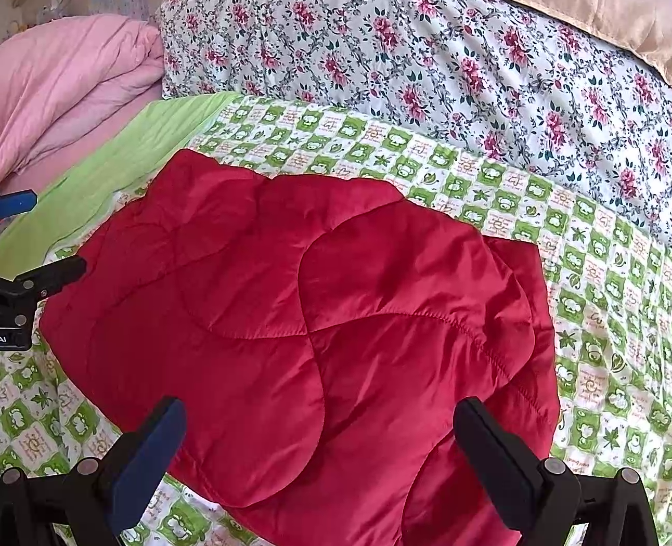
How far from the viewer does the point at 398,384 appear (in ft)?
0.572

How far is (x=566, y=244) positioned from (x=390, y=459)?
1.278 feet

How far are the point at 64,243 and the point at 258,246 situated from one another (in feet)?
1.356

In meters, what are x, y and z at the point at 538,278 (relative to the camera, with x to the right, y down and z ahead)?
(0.184, 0.001, 0.249)

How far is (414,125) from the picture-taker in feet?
1.601

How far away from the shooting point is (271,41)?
470 millimetres

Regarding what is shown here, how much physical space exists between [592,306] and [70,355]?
56.0 cm

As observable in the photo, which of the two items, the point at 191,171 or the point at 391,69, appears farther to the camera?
the point at 391,69

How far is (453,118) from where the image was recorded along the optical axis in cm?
44.1

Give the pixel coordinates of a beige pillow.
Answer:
(597,5)

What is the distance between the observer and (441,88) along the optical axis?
1.365ft

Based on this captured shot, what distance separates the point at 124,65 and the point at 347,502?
2.918 feet

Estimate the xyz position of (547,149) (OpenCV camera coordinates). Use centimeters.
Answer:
(32.1, -19.5, 38.2)

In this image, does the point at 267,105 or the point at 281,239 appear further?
the point at 267,105

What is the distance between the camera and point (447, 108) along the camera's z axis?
1.427 ft

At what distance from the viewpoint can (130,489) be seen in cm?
5.6

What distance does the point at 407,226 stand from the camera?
0.261 m

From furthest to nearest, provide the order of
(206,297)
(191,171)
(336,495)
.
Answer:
(191,171) → (206,297) → (336,495)
